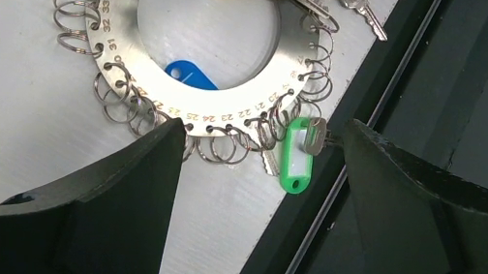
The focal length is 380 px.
Operator: Suppose the picture is drawn on a screen starting at its top row. Which shows up first, the blue-tagged key at (x=183, y=71) or the green tag at (x=295, y=172)?
Robot: the blue-tagged key
Operator: If a cover slid in from the right edge of the image, would the green tag at (x=295, y=172) be hidden after or before the blue-tagged key at (x=183, y=71)?
Robot: before
Operator: Which sits closer to the frame's left border: the green tag at (x=295, y=172) or the blue-tagged key at (x=183, y=71)?
Robot: the blue-tagged key
